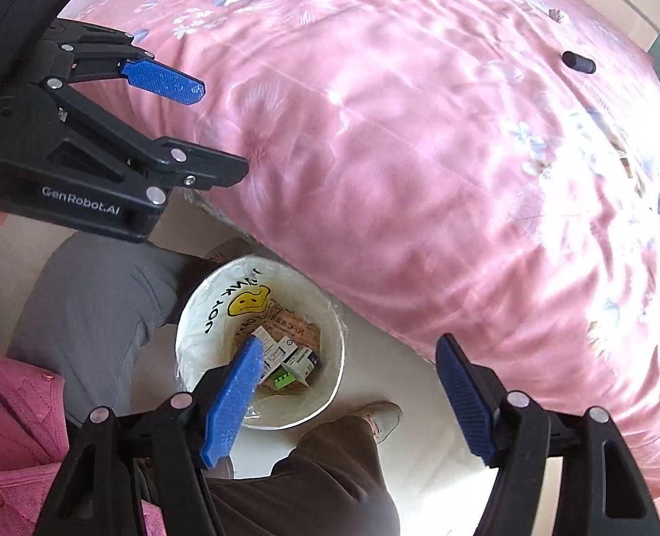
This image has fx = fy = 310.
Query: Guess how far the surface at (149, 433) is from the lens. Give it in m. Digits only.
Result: 0.065
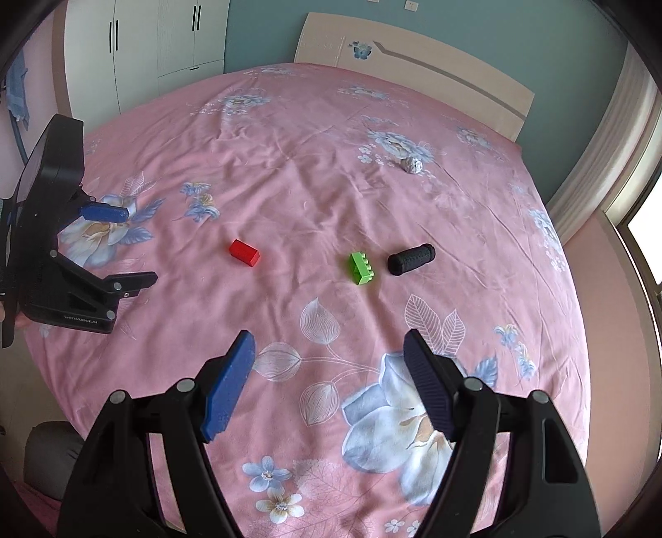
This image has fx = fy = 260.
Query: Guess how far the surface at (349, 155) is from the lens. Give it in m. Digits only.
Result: 0.578
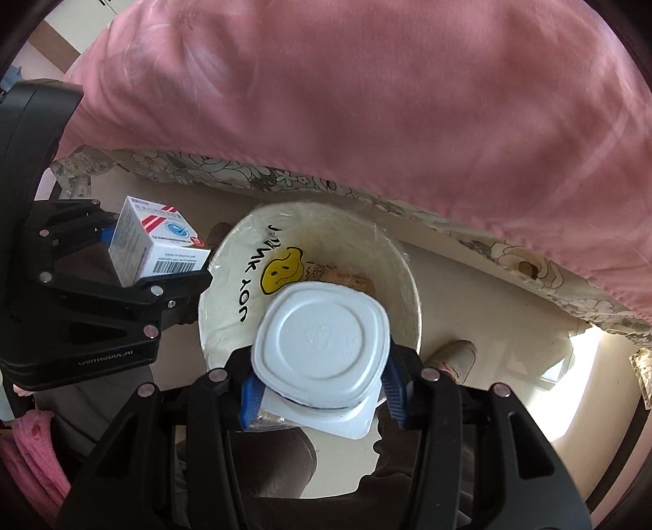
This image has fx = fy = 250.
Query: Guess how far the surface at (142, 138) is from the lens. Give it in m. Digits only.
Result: 0.169
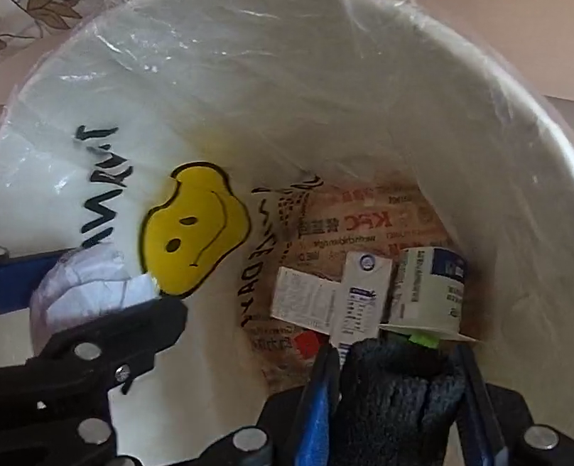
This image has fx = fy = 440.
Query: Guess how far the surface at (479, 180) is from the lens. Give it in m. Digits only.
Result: 0.134
